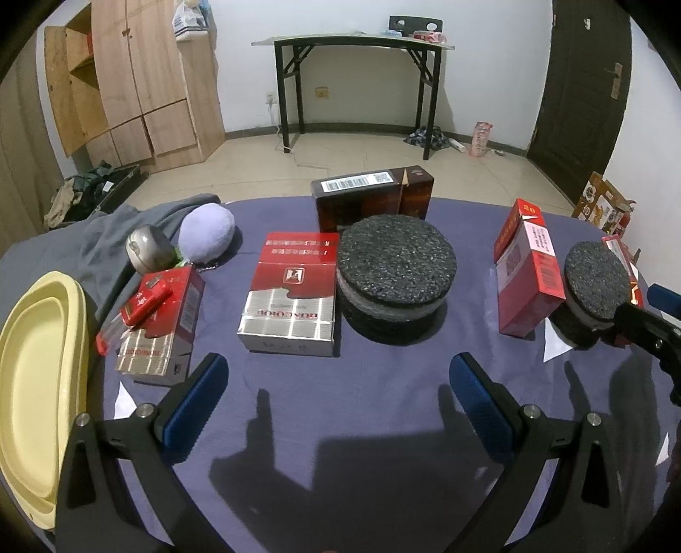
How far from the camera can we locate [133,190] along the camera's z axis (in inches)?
54.16

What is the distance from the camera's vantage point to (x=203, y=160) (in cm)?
150.7

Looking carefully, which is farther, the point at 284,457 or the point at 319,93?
the point at 319,93

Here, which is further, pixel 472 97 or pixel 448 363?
pixel 472 97

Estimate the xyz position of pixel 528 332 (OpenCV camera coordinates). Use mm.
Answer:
(144, 35, 155)

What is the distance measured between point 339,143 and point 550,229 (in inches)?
64.33

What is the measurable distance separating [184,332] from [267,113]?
2021mm

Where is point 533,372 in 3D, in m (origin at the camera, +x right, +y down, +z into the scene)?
(0.139, 0.061, 0.138)

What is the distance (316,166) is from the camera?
1366 mm

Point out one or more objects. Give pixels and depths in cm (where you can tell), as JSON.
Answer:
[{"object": "flat red-and-silver box", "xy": [292, 293], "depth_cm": 16.9}, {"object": "yellow tray", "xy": [34, 374]}, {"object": "dark brown box", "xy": [373, 202], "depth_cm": 18.4}, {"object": "metal ball", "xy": [147, 254], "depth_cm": 18.7}, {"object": "lilac pouch", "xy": [207, 232], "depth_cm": 19.5}, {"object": "purple-covered table", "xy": [341, 426], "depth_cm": 14.0}]

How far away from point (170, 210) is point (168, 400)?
0.256m

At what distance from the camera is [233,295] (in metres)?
0.201

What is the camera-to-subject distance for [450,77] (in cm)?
132.2

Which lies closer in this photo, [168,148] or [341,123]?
[168,148]

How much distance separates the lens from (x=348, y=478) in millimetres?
120

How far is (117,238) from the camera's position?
0.747 ft

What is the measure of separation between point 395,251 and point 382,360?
6.9cm

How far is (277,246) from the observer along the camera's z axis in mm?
193
